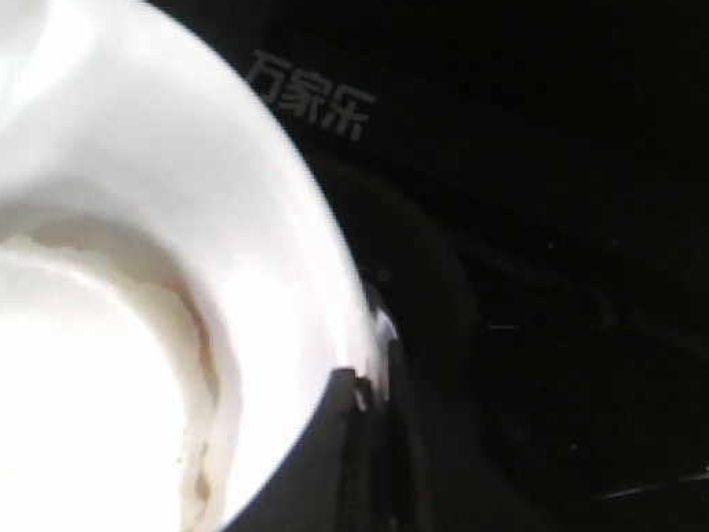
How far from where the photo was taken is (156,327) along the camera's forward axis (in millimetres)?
149

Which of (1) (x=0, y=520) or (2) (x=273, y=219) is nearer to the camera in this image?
(2) (x=273, y=219)

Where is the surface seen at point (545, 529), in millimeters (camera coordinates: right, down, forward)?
(20, 27, 71)

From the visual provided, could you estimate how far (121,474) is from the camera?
6.04 inches

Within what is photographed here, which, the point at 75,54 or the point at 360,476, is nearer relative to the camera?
the point at 360,476

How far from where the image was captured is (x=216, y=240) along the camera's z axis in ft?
0.458

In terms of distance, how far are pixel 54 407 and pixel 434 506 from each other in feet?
0.374

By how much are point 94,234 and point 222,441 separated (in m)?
0.055

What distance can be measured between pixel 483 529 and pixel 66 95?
0.409 ft

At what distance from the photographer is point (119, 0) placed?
130 millimetres

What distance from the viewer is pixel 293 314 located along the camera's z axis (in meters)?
0.132

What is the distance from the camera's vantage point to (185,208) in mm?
142

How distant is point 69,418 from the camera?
15.8cm

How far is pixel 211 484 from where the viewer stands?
148mm

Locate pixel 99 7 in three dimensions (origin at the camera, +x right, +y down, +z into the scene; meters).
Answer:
(-0.050, -0.051, 0.133)

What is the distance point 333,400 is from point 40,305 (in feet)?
0.305

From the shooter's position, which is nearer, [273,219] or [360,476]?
[360,476]
